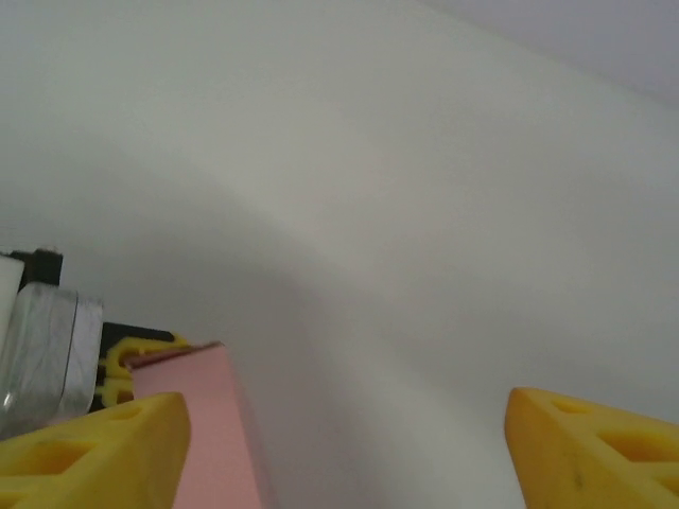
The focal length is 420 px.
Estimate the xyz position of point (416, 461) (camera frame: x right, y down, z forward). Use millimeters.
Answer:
(45, 125, 247)

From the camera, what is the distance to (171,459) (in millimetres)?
87

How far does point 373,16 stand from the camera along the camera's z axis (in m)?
0.457

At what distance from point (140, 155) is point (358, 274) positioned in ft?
0.715

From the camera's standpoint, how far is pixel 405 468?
0.246m

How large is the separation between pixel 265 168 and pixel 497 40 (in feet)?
0.957

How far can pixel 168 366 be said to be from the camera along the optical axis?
183 mm

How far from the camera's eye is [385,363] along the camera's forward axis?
27.6cm

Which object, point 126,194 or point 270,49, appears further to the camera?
point 270,49

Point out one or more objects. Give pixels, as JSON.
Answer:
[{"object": "box", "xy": [207, 424]}]

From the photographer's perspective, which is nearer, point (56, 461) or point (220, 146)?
point (56, 461)

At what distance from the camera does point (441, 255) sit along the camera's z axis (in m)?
0.314

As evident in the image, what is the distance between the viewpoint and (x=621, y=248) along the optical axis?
1.048ft

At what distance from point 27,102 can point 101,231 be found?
7.02 inches

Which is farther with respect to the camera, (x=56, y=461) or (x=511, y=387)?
(x=511, y=387)

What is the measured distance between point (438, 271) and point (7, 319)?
25.1cm

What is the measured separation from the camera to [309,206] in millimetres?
334

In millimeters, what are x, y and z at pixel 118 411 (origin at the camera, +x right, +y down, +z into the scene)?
(-44, 31, 81)
